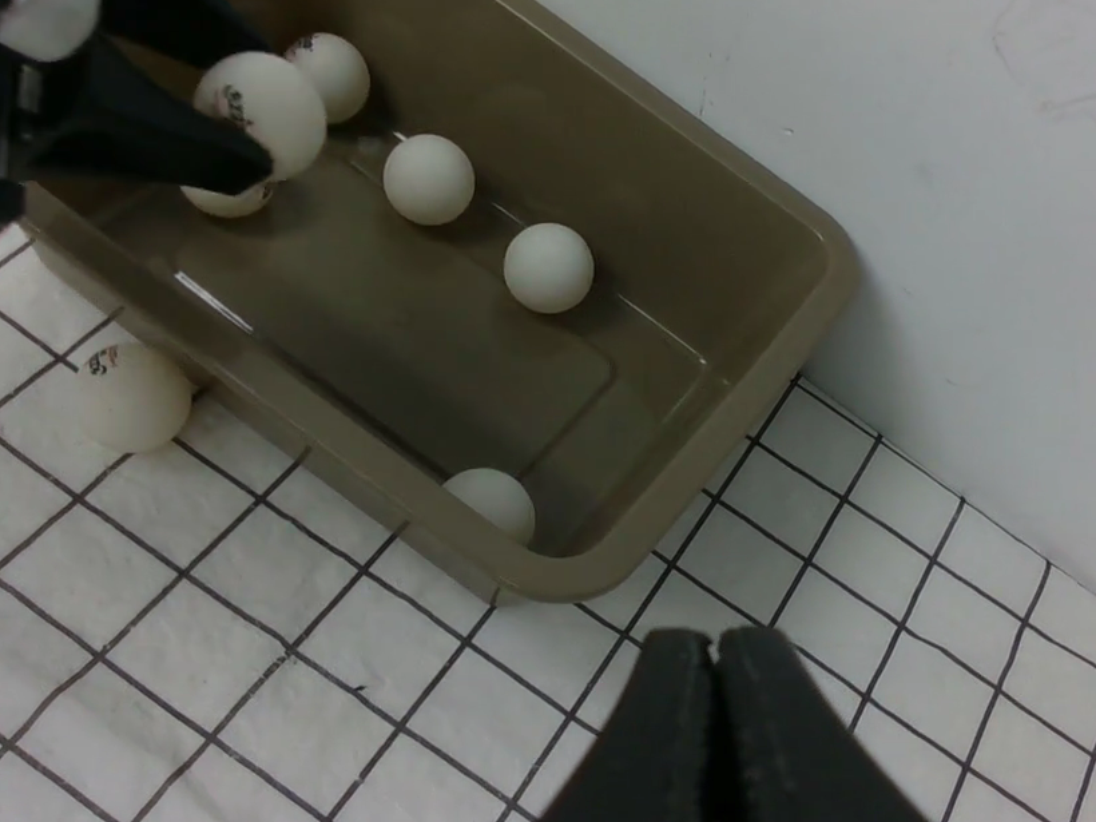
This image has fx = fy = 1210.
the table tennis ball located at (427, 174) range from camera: 535mm
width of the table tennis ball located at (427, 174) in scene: 40mm
